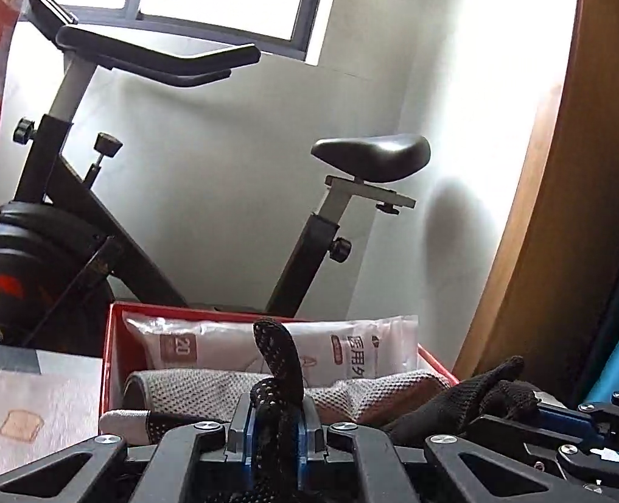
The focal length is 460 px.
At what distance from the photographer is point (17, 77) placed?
2.993ft

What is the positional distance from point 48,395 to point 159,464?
1.371ft

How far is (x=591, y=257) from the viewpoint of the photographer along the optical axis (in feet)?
2.457

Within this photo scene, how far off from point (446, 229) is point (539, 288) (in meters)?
0.265

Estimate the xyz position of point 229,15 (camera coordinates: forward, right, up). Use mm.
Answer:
(1168, -216, 683)

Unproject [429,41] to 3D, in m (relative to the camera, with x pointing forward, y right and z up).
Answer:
(1.101, 0.327, 0.566)

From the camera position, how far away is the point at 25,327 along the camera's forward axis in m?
0.799

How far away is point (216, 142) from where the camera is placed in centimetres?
110.5

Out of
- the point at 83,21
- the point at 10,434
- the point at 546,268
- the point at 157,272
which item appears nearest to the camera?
the point at 10,434

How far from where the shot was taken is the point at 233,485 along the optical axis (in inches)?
3.48

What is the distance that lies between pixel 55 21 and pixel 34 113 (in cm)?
43.1

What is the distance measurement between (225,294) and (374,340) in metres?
0.825

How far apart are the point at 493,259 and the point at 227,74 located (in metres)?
0.697

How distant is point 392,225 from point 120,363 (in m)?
0.936

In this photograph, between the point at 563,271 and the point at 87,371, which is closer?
the point at 87,371

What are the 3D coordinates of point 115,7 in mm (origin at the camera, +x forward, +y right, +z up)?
(1058, -520, 701)

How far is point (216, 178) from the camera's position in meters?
1.132

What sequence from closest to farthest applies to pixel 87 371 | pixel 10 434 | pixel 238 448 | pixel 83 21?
pixel 238 448 → pixel 10 434 → pixel 87 371 → pixel 83 21

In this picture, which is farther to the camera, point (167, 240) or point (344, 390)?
point (167, 240)

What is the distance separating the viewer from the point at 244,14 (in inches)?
46.41

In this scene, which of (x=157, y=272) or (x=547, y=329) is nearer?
(x=547, y=329)

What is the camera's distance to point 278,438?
0.387 ft

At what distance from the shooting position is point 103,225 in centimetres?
82.3
